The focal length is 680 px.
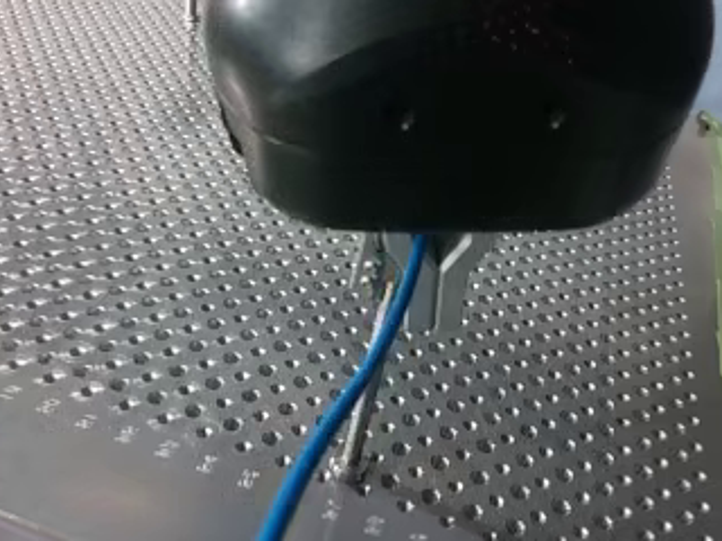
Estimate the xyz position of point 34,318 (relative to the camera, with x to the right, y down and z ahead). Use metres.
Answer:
(-0.171, 0.026, 0.365)

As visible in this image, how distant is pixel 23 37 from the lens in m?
0.639

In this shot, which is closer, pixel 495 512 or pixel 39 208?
pixel 495 512

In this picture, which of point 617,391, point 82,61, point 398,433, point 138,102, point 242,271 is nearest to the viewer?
point 398,433

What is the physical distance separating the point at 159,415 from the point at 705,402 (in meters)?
0.305

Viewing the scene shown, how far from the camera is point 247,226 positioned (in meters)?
0.462

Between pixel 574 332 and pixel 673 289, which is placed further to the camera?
pixel 673 289

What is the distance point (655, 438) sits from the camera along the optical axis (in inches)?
14.39

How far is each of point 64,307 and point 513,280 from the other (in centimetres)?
27.7

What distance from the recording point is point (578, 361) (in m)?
0.406

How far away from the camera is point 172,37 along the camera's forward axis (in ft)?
2.301

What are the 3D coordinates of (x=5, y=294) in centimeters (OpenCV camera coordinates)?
(-19.2, 1.3, 37.7)

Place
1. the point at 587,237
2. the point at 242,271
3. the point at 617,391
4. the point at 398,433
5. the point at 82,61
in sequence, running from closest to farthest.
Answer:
the point at 398,433, the point at 617,391, the point at 242,271, the point at 587,237, the point at 82,61

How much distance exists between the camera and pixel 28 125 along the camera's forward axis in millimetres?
520

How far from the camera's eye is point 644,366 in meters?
0.412

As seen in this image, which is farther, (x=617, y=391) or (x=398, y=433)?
(x=617, y=391)

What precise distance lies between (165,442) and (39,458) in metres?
0.052

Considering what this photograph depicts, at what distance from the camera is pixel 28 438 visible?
306mm

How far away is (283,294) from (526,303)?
15.8 centimetres

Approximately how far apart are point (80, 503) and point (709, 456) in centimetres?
31.3

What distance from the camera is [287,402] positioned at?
34.5cm

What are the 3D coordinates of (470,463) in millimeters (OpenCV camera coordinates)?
(54, 95, 332)

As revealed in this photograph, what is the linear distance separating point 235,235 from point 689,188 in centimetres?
42.4
